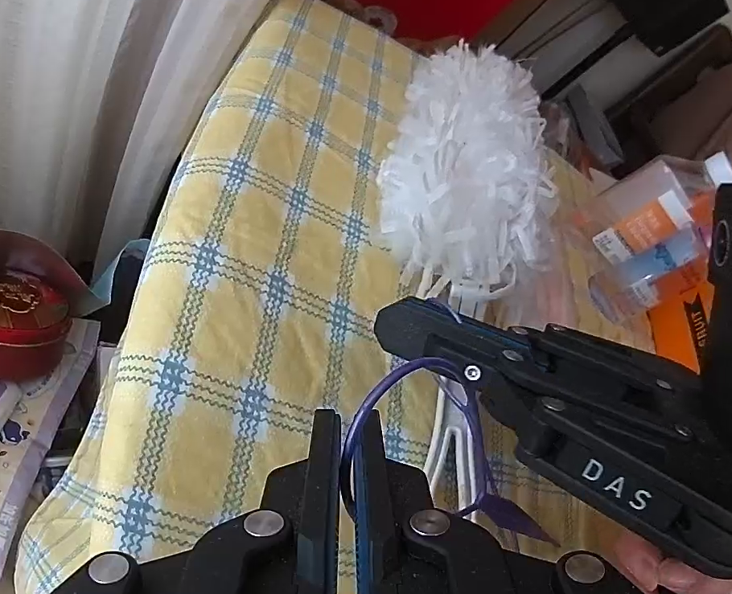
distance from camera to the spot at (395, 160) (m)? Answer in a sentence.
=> Measured from the camera, the spot at (395, 160) is 0.217 m away.
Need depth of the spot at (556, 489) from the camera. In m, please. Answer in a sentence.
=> The distance from the camera to the spot at (556, 489) comes out to 0.231 m.
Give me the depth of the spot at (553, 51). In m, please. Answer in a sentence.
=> Measured from the camera, the spot at (553, 51) is 1.013 m away.
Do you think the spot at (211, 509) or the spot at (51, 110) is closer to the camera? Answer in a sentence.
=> From the camera's viewpoint, the closer of the spot at (211, 509) and the spot at (51, 110) is the spot at (211, 509).
